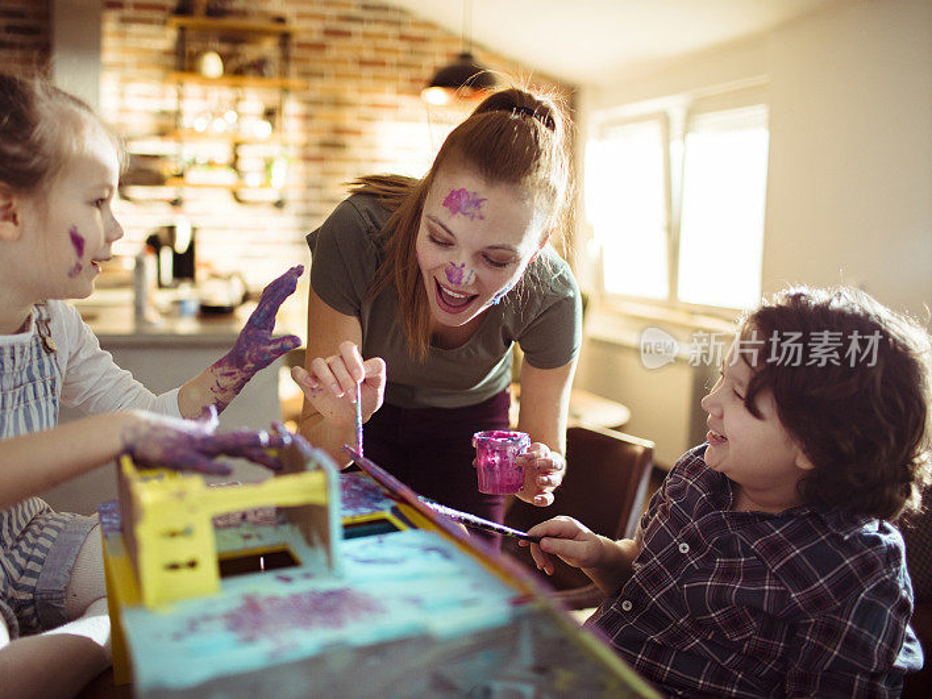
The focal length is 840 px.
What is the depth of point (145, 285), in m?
3.393
